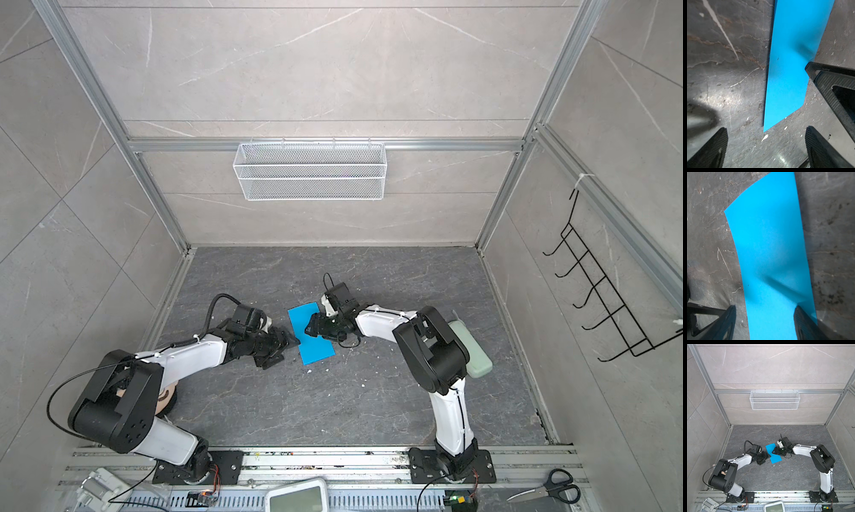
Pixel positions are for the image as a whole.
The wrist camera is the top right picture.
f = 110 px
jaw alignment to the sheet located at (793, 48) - 3 centimeters right and 5 centimeters up
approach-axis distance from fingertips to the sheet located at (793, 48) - 7 centimeters
